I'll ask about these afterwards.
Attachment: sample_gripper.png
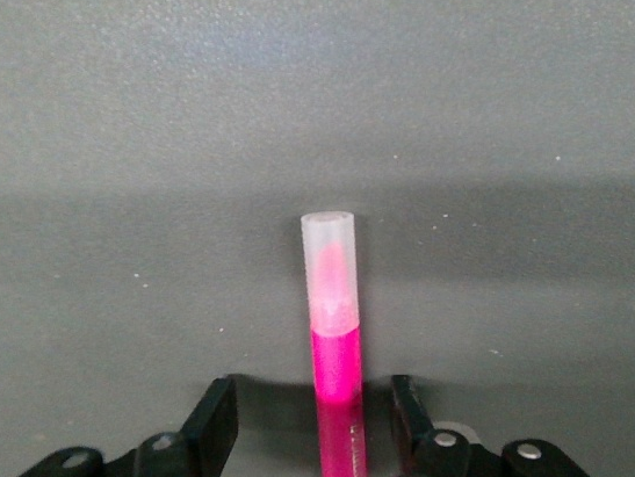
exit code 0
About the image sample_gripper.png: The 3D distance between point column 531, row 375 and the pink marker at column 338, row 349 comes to 66 millimeters.
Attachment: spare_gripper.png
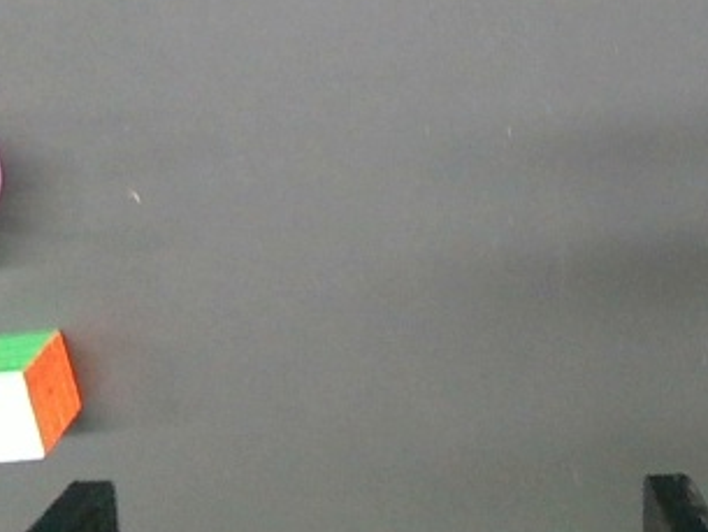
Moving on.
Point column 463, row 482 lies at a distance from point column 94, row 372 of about 265 millimeters.
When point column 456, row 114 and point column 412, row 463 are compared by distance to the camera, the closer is point column 456, row 114.
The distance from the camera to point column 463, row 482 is 642 millimeters.
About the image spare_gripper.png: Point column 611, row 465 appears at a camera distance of 625 millimeters.
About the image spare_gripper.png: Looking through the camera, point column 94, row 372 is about 638 millimeters away.
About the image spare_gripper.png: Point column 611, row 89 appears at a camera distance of 525 millimeters.
